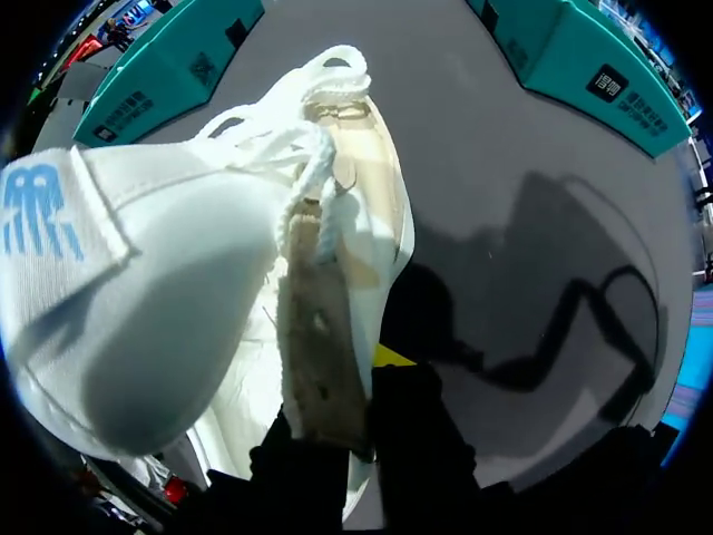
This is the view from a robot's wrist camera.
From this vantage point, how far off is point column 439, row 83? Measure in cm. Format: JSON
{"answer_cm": 18.3}
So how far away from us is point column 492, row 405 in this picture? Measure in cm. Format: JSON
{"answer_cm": 14.7}
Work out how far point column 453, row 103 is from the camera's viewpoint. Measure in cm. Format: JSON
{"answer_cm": 17.9}
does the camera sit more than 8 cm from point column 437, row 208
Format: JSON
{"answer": true}
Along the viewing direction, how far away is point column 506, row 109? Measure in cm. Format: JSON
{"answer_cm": 17.2}
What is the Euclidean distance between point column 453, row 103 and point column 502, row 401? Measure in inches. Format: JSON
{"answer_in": 10.8}
